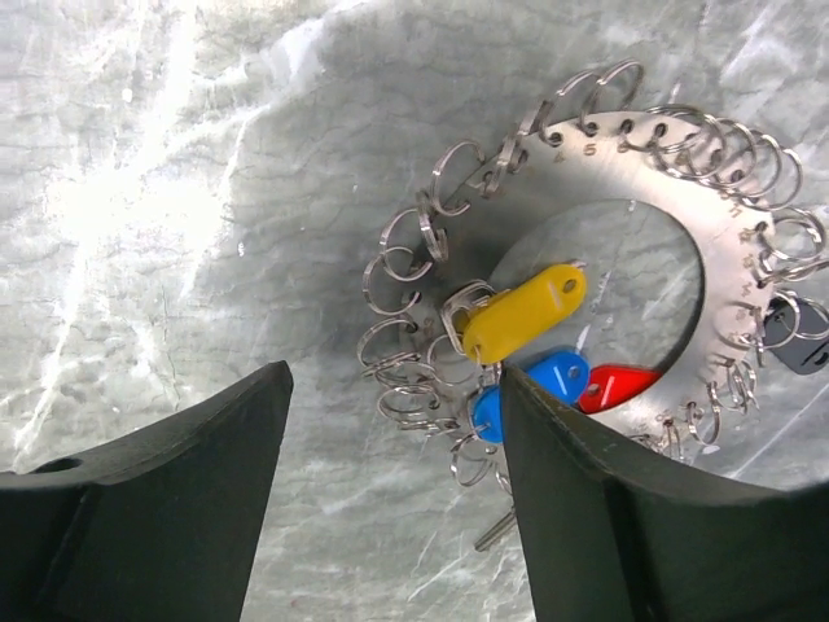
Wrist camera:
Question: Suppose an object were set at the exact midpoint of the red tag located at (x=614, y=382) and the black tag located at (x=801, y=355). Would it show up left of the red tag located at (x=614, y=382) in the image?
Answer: no

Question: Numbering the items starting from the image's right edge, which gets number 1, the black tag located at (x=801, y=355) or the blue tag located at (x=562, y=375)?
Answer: the black tag

